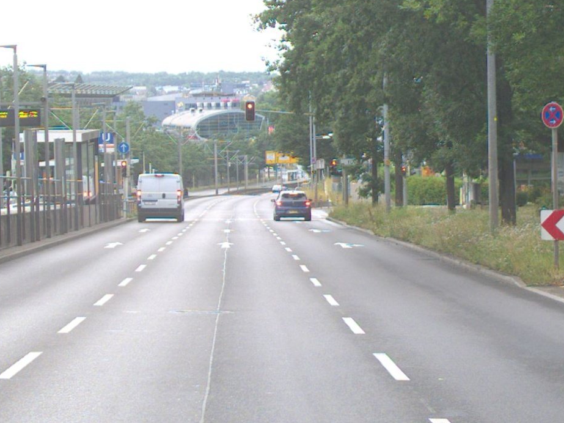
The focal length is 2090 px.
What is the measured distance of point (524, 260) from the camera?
1454 inches

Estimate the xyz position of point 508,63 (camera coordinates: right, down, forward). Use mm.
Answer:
(4738, -3079, 43916)

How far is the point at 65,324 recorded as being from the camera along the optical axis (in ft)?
80.5

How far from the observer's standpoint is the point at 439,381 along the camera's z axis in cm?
1756

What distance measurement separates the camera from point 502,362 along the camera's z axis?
19.5 m

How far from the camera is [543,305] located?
28.8 m

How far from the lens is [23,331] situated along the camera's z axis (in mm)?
23337

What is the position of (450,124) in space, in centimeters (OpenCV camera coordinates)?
(467, -239, 5810)

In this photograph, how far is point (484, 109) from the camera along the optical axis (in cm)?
4740

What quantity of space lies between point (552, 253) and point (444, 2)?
990 centimetres

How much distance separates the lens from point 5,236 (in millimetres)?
46429

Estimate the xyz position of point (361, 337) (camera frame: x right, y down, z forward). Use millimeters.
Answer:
(868, 1362, 22848)

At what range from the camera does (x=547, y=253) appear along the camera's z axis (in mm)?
35983
